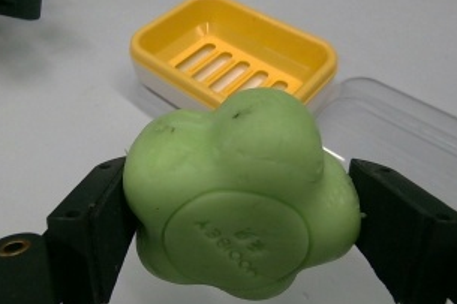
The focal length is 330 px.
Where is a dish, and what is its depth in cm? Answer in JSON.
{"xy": [235, 51], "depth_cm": 25.7}
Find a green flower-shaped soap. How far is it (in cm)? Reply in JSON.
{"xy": [240, 192], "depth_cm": 7.2}
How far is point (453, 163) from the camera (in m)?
0.20
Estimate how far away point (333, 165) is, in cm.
8.4
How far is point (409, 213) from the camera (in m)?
0.07
